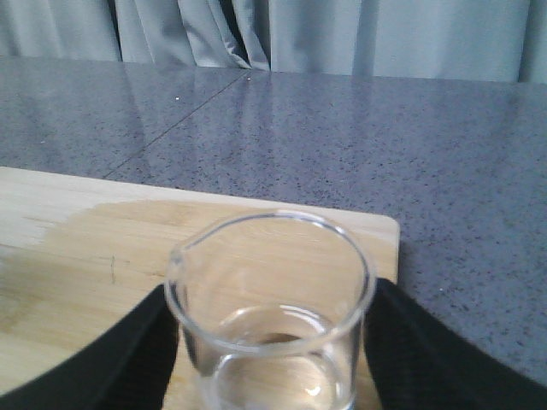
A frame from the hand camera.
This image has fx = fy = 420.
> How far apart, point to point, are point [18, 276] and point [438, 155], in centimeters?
28.4 cm
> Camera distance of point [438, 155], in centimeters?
32.5 cm
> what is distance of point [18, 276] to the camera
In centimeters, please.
18.9 cm
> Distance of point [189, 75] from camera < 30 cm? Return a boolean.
false
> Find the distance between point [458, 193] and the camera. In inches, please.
10.9 in
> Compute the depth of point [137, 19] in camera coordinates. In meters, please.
0.578 m
